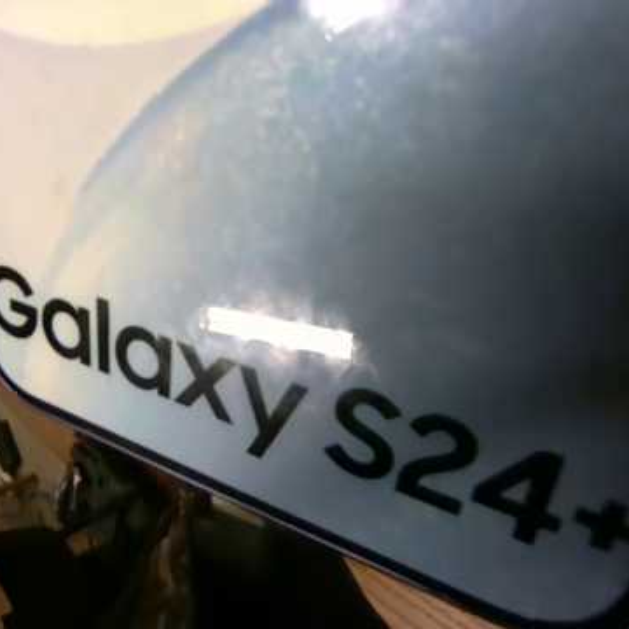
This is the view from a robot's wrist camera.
1. gap between jaw tips and the phone (cm)? Digits only.
6.6
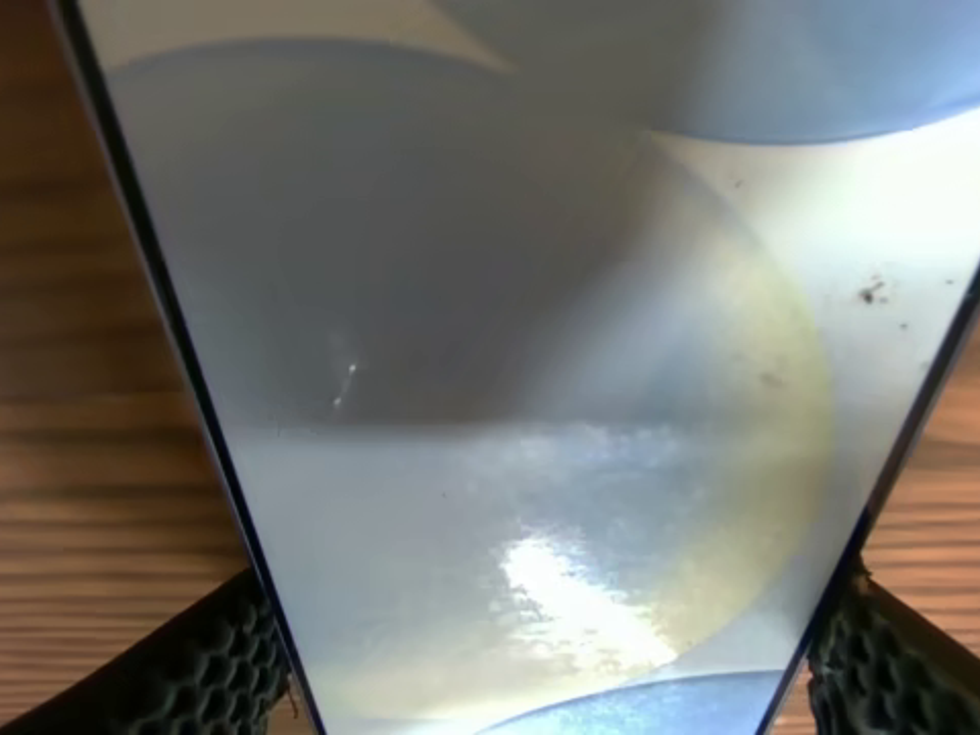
2. gap between jaw tips and the phone (cm)? Digits only.
5.7
